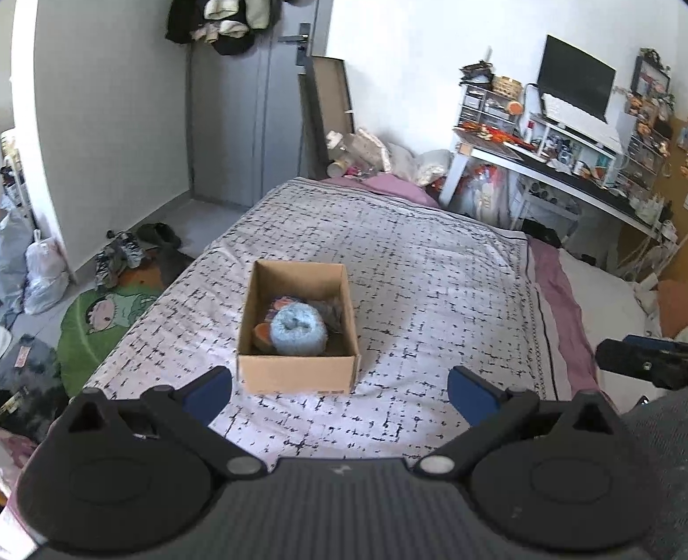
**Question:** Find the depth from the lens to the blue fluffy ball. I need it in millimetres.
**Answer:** 449 millimeters

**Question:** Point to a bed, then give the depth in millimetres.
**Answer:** 434,282, 680 millimeters

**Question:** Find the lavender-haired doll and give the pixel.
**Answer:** can't see any lavender-haired doll

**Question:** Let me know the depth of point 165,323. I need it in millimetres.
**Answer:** 507 millimeters

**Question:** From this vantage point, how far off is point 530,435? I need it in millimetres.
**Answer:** 78 millimeters

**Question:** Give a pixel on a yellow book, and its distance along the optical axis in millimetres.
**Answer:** not found

